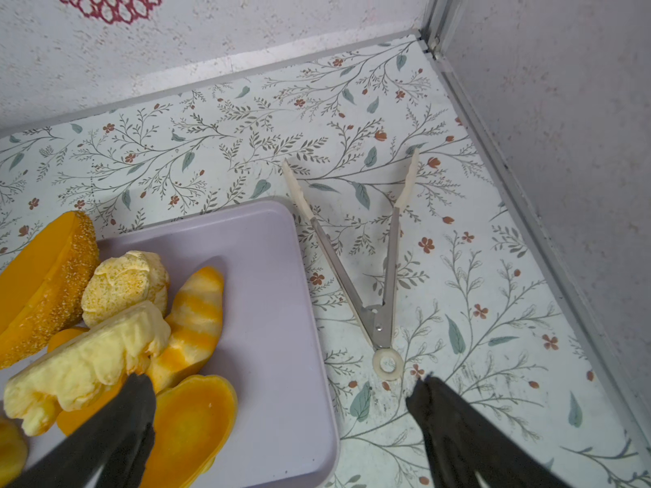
the tray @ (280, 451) distance along gripper axis (cm): 7.9
TCP line-up move for the tray (cm): left 0.7 and down 18.9
